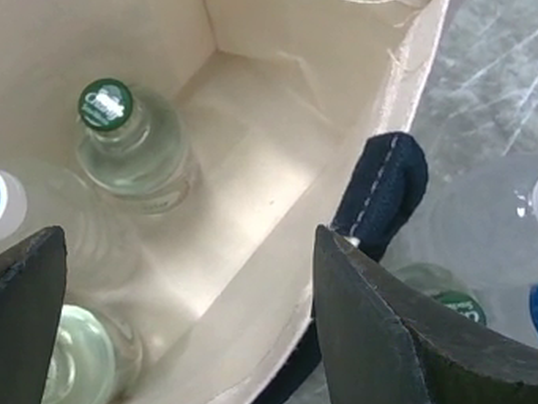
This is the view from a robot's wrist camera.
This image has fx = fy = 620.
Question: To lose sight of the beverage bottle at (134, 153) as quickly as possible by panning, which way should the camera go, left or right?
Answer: right

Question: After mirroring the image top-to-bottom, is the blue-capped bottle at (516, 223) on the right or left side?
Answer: right

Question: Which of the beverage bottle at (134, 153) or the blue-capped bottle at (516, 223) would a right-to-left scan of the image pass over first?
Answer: the blue-capped bottle

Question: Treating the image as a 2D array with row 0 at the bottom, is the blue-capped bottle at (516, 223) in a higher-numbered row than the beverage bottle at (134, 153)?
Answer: no

